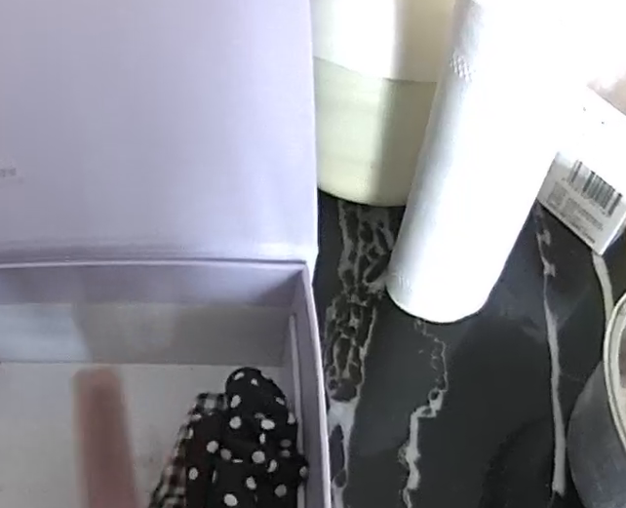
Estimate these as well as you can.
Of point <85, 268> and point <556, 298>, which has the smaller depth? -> point <85, 268>
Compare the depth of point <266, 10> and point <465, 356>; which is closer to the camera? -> point <266, 10>
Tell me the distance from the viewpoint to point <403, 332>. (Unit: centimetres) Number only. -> 23.4
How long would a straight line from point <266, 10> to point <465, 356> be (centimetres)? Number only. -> 14.5
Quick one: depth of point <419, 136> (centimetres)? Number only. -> 23.1
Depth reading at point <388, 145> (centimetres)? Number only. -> 23.7
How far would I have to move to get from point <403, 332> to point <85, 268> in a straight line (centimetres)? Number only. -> 12.6
